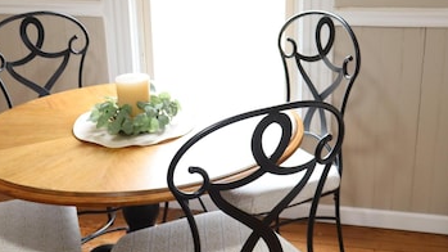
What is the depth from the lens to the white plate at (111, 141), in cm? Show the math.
Opposite edges: (72, 129), (193, 128)
Actual size parallel to the image plane ≈ 35.9 cm
Size in the image = √((193 − 72)² + (129 − 128)²) = 121 px
Focal length ≈ 700 px
Distance from the camera = focal length × actual size / size in the image = 700 × 35.9 / 121 = 207.7 cm
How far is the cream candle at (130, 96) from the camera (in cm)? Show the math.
Opposite edges: (133, 72), (133, 116)
Actual size parallel to the image plane ≈ 12.9 cm
Size in the image = 116 − 72 = 44 px
Distance from the camera = focal length × actual size / size in the image = 700 × 12.9 / 44 = 205.2 cm
